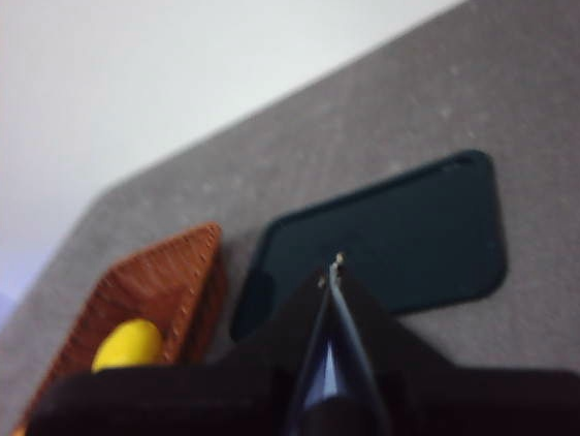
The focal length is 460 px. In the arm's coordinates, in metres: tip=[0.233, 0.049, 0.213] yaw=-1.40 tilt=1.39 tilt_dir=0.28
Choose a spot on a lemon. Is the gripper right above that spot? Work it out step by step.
Lemon: at (132, 343)
Spot straight below the gripper: below the picture
Gap right in the picture ≈ -0.292 m
Gap up in the picture ≈ 0.194 m
Picture right, in the arm's axes = (cos(yaw), sin(yaw)) = (cos(-1.40), sin(-1.40)) = (0.170, -0.985)
Picture up, in the arm's axes = (-sin(yaw), cos(yaw)) = (0.985, 0.170)
Move = gap right × picture right + gap up × picture up = -0.292 × (0.170, -0.985) + 0.194 × (0.985, 0.170) = (0.141, 0.321) m
Goal = tip + move = (0.233, 0.049) + (0.141, 0.321) = (0.374, 0.370) m
Distance to move = √(0.141² + 0.321²) = 0.351 m
Lined up (within 0.02 m)? 0.351 ≥ 0.02, so no
